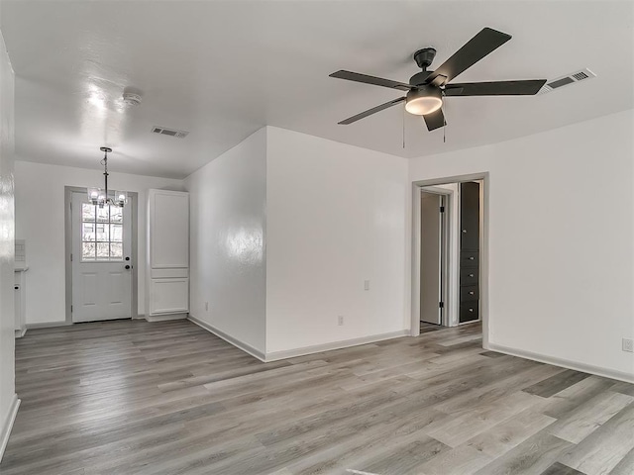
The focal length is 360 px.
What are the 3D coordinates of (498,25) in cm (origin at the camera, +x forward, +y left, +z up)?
(212, -107, 125)

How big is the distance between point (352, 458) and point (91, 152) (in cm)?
509

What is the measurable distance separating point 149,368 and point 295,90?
3108 mm

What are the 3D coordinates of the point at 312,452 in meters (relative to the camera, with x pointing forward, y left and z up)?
(2.21, 0.03, -1.32)

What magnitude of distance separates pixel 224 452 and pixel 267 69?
263 cm

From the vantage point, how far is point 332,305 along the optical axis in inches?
176

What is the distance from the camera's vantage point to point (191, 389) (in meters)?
3.19

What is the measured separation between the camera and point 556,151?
3.93 m

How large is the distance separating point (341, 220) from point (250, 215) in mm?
1137

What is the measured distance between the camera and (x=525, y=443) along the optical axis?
230 centimetres

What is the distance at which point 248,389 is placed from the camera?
3.18m

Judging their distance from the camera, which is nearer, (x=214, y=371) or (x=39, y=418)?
(x=39, y=418)

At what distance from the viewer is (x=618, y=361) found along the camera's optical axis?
346 centimetres

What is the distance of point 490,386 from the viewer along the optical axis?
129 inches

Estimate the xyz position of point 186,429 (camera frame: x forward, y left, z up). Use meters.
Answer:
(2.47, 0.89, -1.32)

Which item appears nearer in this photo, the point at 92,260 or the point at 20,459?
the point at 20,459

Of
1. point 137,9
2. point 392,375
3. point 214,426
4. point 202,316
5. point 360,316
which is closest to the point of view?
point 137,9

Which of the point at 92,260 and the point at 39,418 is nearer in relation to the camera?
the point at 39,418

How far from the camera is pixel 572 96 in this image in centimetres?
312

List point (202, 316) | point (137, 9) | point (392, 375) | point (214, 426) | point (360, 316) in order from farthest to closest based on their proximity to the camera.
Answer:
point (202, 316) → point (360, 316) → point (392, 375) → point (214, 426) → point (137, 9)

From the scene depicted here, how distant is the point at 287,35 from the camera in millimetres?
2266

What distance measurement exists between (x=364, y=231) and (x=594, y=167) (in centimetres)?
254

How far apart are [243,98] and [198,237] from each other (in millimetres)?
3318
